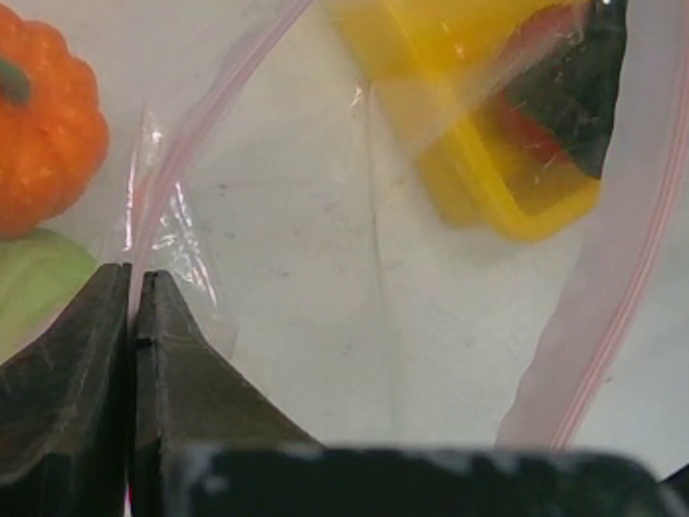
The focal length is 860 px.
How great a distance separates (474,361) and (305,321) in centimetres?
9.0

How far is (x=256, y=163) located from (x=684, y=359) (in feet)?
0.841

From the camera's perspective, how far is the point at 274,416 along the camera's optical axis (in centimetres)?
8.4

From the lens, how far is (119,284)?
0.131 m

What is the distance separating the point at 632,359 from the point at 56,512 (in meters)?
0.461

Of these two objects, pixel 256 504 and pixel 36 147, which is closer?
pixel 256 504

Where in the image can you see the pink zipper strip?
(664, 98)

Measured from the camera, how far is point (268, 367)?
39.9 cm

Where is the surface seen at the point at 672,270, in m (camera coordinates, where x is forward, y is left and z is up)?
(0.511, -0.173, -0.005)

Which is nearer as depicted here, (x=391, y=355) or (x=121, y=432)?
(x=121, y=432)

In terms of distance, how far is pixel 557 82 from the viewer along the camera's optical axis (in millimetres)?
387

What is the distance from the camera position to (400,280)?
0.436 meters

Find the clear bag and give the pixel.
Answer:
[361, 60]

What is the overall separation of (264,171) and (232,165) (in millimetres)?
16

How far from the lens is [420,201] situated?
17.65 inches

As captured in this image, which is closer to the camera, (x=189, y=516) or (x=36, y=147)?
(x=189, y=516)

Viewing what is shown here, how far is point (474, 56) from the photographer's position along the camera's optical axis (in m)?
0.404

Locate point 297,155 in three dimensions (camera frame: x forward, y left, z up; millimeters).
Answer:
(422, 24, 51)

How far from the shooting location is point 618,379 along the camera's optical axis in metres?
0.483
